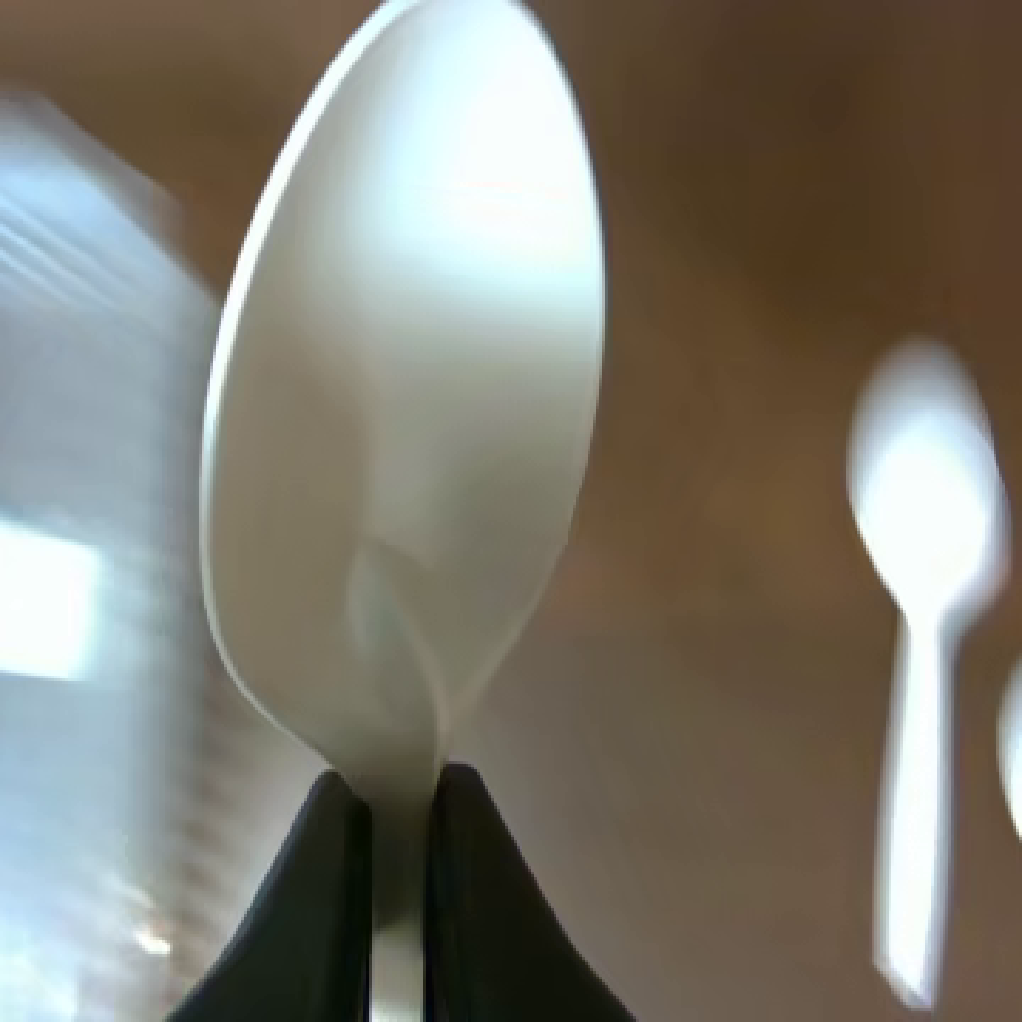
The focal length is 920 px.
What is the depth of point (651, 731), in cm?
26.1
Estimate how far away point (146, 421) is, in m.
0.29
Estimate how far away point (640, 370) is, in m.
0.26
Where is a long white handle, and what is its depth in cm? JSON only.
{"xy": [918, 742], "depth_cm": 24.9}
